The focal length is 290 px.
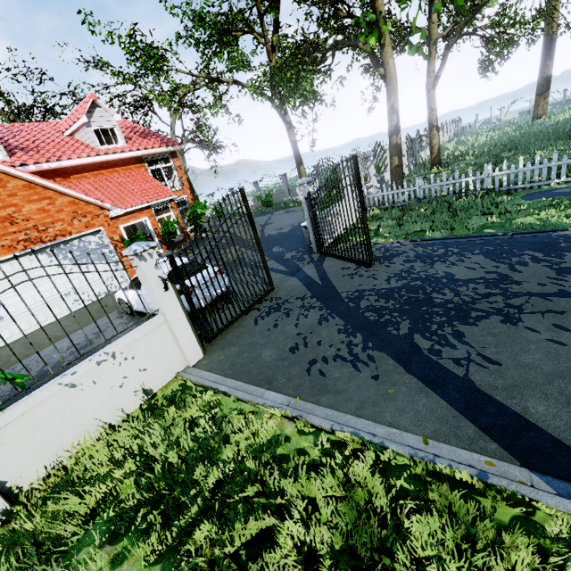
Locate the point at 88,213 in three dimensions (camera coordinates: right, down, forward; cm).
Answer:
(-761, -278, 1105)

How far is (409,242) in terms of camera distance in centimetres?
902

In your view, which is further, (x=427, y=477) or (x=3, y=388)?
(x=3, y=388)

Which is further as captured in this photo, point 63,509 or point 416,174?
point 416,174

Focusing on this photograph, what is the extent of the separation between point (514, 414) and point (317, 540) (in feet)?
8.29

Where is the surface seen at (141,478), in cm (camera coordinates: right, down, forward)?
(-169, 226, 335)

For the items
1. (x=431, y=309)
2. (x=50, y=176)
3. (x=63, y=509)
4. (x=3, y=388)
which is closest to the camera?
(x=63, y=509)

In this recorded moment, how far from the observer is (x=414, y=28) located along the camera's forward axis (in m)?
2.86

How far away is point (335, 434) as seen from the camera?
3.56 metres

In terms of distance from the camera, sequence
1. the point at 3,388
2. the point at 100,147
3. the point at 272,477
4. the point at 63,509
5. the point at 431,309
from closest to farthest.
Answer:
the point at 272,477 < the point at 63,509 < the point at 431,309 < the point at 3,388 < the point at 100,147

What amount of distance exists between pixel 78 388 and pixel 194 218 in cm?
1749

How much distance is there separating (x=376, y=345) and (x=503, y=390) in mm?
1797

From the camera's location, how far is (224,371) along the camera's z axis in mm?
5430

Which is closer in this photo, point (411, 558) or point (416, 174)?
point (411, 558)

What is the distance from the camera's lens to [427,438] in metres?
3.25

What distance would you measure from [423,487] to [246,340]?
4.19m

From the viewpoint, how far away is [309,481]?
318 centimetres

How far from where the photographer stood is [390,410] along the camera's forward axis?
369 centimetres

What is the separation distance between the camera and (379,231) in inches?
432

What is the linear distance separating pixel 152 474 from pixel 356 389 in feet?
9.64

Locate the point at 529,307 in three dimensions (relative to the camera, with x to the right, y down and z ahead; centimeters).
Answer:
(405, 36, 474)

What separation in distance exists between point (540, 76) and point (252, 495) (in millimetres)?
38492

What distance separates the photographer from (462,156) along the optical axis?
784 inches
